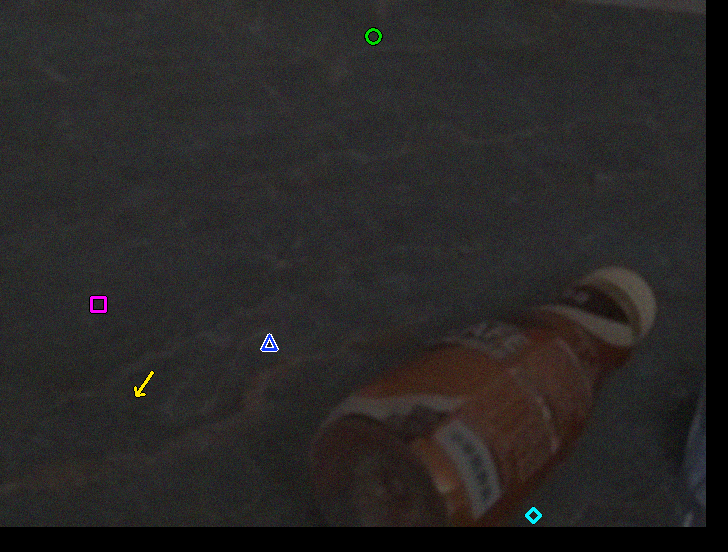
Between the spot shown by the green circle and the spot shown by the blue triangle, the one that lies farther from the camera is the spot shown by the green circle.
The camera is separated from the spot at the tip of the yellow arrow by 34.3 centimeters.
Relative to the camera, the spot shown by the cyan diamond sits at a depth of 34.8 centimeters.
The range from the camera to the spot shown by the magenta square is 36.5 centimeters.
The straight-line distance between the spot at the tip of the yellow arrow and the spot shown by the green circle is 25.8 centimeters.
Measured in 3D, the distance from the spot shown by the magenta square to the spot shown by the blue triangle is 6.6 centimeters.
